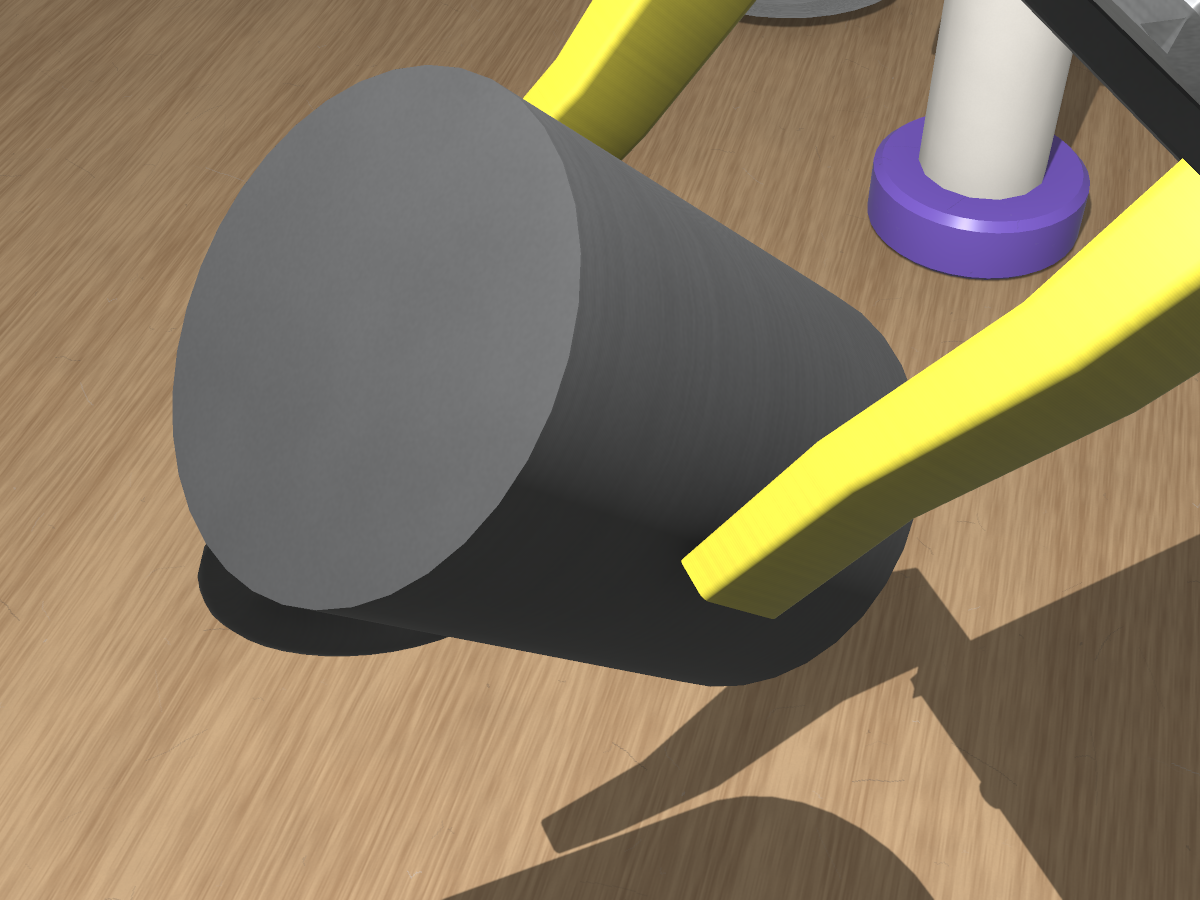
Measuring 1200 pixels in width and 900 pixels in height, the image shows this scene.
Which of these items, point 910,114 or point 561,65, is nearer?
point 561,65

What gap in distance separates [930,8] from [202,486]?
2.768 ft

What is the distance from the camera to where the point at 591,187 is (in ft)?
0.649

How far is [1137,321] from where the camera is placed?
18.3 centimetres

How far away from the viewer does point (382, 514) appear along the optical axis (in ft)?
0.654

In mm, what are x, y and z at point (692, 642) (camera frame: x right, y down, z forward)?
(14, 30, 241)

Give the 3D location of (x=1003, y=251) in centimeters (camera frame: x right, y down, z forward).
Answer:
(19.6, -9.6, 75.6)

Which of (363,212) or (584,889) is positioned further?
(584,889)

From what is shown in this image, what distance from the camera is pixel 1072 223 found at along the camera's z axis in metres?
0.766

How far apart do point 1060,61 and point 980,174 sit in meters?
0.064

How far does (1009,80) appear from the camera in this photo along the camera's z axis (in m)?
0.718

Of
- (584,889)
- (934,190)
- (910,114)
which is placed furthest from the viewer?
(910,114)

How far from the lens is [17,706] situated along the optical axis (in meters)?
0.586

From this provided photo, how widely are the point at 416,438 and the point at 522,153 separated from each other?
0.039 meters

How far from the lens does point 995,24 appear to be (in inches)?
27.62

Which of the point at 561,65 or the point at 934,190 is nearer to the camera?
the point at 561,65

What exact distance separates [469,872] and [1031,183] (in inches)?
17.34

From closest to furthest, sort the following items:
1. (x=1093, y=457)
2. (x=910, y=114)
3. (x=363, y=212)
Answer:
1. (x=363, y=212)
2. (x=1093, y=457)
3. (x=910, y=114)

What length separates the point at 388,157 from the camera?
0.214 meters

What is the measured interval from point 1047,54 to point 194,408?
1.894 feet

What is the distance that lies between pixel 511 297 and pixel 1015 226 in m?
0.600

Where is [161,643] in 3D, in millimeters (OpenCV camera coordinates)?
(-171, 75, 607)

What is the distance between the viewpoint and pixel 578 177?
19.6 cm
